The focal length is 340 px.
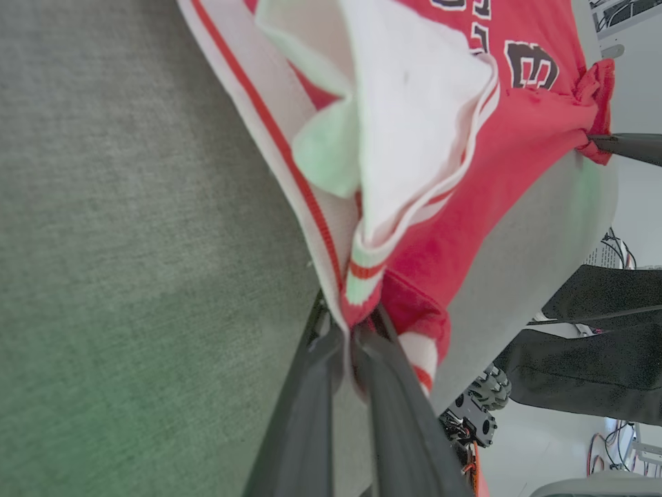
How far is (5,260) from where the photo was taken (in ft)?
0.292

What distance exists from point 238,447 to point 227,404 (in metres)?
0.018

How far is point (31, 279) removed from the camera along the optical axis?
0.092 metres

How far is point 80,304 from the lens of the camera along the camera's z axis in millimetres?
98

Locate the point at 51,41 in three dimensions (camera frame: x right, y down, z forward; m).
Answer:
(-0.077, -0.057, 0.092)

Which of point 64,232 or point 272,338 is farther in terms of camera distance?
point 272,338

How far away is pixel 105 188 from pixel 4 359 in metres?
0.051

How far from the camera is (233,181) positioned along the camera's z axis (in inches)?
4.64

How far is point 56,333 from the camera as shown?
0.095 meters

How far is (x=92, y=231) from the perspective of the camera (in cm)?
9.8

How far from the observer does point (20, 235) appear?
9.0 cm

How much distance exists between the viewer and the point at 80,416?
0.326 feet

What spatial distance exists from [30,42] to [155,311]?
8.1 centimetres

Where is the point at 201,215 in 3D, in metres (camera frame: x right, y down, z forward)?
(-0.042, -0.011, 0.113)

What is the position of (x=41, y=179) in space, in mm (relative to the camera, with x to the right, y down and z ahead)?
(-77, -18, 92)

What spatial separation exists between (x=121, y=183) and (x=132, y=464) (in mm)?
85

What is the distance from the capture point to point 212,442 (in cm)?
12.1

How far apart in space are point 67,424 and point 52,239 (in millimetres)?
52

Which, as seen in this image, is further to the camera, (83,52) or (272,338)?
(272,338)
